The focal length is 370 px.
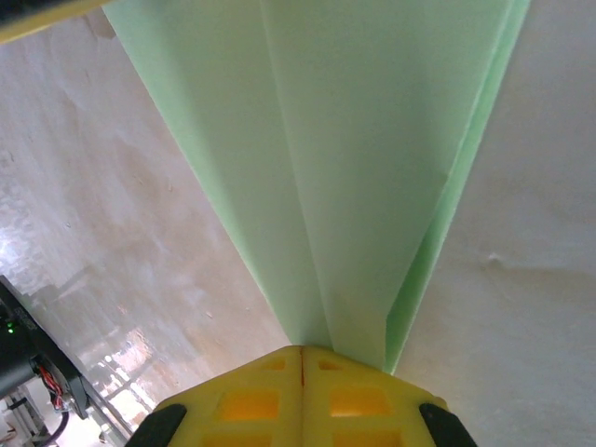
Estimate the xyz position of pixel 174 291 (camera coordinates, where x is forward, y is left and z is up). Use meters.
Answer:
(0.133, 0.045, -0.023)

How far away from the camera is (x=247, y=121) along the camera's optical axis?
77mm

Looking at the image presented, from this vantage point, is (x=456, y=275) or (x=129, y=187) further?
(x=129, y=187)

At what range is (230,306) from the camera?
11.1 cm

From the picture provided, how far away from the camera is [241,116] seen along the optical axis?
77 millimetres

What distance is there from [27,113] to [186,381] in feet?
0.45

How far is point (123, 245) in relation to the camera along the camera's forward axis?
0.479ft

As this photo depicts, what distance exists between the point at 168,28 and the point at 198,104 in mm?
17

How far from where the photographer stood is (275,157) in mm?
76

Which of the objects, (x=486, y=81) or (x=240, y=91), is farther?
(x=240, y=91)

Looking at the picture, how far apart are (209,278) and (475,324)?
0.250ft

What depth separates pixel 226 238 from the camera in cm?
9.9

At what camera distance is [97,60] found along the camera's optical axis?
106 millimetres

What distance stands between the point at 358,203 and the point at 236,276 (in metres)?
0.05

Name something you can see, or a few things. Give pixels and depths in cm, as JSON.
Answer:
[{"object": "paper", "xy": [372, 140], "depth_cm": 6.1}]

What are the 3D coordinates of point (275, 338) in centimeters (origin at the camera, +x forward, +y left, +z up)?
(10.3, 0.6, -3.1)

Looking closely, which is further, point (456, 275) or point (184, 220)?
point (184, 220)

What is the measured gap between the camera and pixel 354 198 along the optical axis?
6.8 centimetres
